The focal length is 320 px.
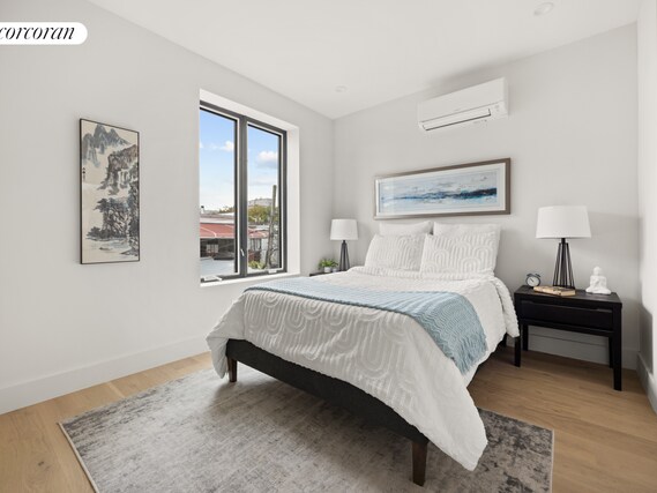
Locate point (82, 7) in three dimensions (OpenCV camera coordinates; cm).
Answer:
(-171, -166, 227)

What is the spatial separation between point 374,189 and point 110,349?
3.08 meters

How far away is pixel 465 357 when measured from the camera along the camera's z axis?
5.39 ft

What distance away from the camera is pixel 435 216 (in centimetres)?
351

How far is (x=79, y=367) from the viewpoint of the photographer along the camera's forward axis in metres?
2.29

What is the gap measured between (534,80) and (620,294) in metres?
1.99

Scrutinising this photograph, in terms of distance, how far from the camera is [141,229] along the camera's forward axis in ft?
8.54

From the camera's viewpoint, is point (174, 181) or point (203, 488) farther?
point (174, 181)

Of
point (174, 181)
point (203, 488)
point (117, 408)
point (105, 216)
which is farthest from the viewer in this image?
point (174, 181)

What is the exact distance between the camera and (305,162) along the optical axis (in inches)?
161

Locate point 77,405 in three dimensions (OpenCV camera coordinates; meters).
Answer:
(-1.58, 1.01, 2.07)

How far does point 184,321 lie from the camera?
2.92 metres

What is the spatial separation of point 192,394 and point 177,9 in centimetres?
273

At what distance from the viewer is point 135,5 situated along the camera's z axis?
2.33 m

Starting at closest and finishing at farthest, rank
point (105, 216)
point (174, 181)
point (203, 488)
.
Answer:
point (203, 488) < point (105, 216) < point (174, 181)

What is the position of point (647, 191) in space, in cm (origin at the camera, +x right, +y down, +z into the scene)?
(216, -38, 218)

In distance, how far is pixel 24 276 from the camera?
2063 mm

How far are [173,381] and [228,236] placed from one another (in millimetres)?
1594

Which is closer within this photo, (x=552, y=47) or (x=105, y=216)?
(x=105, y=216)

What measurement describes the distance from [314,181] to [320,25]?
1.90m

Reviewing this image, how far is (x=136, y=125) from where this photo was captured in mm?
2571

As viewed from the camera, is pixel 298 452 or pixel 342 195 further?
pixel 342 195

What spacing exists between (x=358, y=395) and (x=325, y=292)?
0.67 metres
